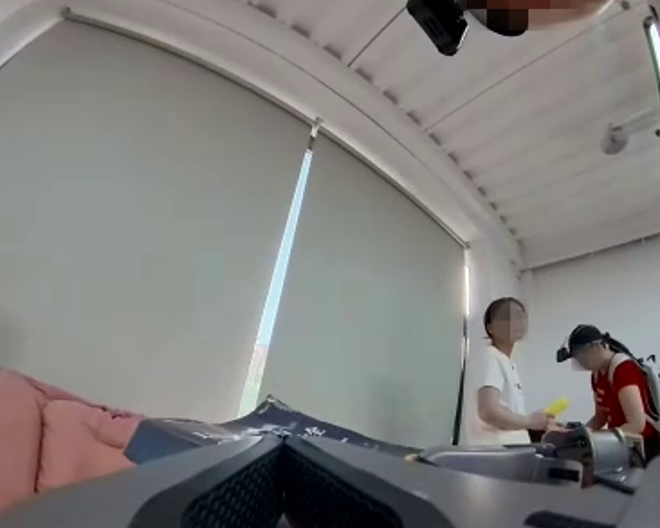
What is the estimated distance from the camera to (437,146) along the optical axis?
78.42 inches

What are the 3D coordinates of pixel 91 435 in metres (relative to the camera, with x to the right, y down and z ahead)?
(-0.453, 0.323, 0.332)

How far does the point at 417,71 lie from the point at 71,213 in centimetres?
196.3

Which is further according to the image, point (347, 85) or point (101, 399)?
point (347, 85)

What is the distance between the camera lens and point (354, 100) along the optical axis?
5.261ft

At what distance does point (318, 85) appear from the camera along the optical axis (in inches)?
58.89

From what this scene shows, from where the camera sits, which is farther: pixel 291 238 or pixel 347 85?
pixel 347 85

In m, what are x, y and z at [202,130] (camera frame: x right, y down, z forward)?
(-0.558, -0.635, 1.125)

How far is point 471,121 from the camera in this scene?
1796mm

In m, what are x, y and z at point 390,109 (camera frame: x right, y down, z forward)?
(0.416, -1.022, 1.727)

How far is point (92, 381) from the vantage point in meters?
0.575

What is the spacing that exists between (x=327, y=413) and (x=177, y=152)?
1296 mm

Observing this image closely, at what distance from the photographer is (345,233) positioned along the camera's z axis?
4.822 feet

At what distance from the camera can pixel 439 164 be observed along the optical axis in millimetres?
1950

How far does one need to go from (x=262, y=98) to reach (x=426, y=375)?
1913 mm

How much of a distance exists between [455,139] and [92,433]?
248.3 centimetres

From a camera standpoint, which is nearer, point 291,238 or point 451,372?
point 291,238

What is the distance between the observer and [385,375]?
1.351 m

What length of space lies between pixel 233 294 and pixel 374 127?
139.6 cm

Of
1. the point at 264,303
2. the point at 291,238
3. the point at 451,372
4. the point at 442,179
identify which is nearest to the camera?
the point at 264,303

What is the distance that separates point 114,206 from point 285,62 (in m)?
1.226

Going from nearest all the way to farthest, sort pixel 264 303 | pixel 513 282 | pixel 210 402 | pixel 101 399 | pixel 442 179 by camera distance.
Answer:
pixel 101 399 → pixel 210 402 → pixel 264 303 → pixel 442 179 → pixel 513 282

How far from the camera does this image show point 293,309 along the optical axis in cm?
111.9
